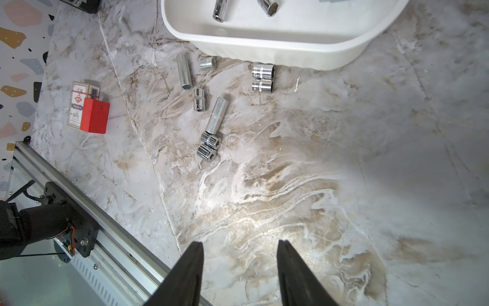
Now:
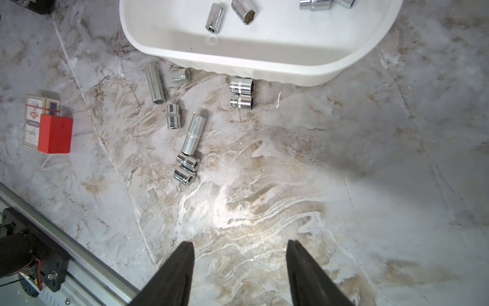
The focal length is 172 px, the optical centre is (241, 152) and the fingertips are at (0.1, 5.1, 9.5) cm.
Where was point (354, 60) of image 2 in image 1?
[370, 37]
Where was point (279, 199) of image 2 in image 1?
[294, 176]
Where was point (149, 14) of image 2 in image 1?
[184, 7]
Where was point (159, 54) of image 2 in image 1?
[192, 40]
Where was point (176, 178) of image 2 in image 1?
[199, 154]
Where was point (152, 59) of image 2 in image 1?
[182, 50]
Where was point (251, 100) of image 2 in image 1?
[271, 84]
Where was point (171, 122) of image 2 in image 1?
[197, 104]
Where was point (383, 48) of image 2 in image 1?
[400, 34]
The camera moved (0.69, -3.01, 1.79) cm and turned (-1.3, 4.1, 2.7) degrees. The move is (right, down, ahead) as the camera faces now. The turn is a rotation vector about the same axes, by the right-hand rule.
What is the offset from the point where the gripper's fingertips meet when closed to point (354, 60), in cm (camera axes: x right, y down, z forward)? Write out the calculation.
Same point in image 1: (370, 37)
Lens distortion: small, but non-square pixels can throw off triangulation
Depth by eye ≈ 11.6 cm
Right of the camera ≈ 7.7 cm
Down from the camera ≈ -5.8 cm
Offset = (right, down, depth) − fingertips = (7.7, -5.8, 11.6) − (0.1, 5.1, 9.5) = (7.6, -10.9, 2.1) cm
Is that point where the fingertips would close? no
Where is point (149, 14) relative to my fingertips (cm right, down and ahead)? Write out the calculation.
Same point in image 1: (184, 7)
Lens distortion: small, but non-square pixels can throw off triangulation
Depth by eye ≈ 20.3 cm
Right of the camera ≈ -10.8 cm
Down from the camera ≈ -15.2 cm
Offset = (right, down, depth) − fingertips = (-10.8, -15.2, 20.3) − (0.1, 5.1, 9.5) = (-10.9, -20.3, 10.8) cm
Is that point where the fingertips would close? no
